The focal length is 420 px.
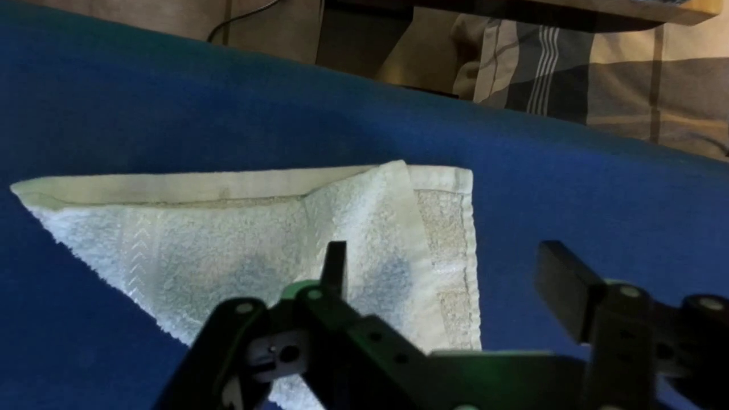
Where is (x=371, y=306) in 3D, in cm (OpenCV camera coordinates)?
(0.3, 5.5, 23.5)

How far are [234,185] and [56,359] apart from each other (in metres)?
0.121

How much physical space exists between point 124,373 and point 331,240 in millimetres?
125

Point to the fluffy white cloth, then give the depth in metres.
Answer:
[245, 245], 0.222 metres

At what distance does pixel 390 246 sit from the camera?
23.7cm

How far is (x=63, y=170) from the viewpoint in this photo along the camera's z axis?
0.207 m

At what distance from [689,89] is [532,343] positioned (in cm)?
47.2

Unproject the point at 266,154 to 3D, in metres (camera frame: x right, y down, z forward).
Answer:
(-0.055, -0.029, 0.227)

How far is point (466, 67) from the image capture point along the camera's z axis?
1037mm

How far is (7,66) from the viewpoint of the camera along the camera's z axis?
0.663 ft

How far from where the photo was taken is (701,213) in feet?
0.920

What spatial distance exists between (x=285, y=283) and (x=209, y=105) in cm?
10.3

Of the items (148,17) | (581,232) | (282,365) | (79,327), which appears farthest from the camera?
(148,17)

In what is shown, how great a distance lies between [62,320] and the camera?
0.208 metres

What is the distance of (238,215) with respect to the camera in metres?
0.221

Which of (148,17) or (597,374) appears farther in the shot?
(148,17)

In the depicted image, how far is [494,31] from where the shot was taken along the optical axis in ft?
2.682

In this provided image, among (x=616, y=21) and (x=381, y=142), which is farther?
(x=616, y=21)
